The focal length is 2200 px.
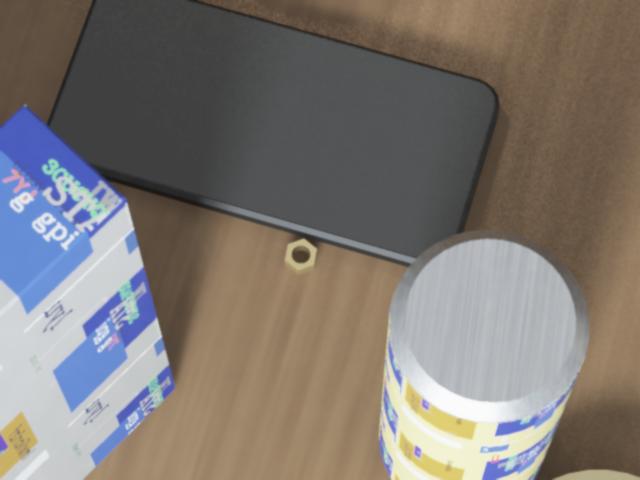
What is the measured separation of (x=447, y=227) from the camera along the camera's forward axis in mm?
719

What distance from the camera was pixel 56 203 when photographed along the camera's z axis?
1.761ft

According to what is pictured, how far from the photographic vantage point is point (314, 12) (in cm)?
75.3

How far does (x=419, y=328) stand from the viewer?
57.7 cm

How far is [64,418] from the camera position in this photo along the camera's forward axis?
0.634m

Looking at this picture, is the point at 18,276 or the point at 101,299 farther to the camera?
the point at 101,299

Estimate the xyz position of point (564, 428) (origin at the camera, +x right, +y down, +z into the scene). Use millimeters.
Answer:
(79, 61, 706)

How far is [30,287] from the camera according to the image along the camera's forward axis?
53.1 centimetres

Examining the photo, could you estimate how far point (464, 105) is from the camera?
73.3 cm

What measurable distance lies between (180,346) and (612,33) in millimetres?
183

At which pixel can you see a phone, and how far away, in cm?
(276,125), 73.1 cm

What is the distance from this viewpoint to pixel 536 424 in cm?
59.1

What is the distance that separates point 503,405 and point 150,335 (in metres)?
0.122

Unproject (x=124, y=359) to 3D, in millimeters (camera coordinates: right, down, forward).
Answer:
(-57, 35, 639)

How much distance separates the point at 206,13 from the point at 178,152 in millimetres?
51

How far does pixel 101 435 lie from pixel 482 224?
14.6cm

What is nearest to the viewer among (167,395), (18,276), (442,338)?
(18,276)

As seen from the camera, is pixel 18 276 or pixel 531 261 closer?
pixel 18 276
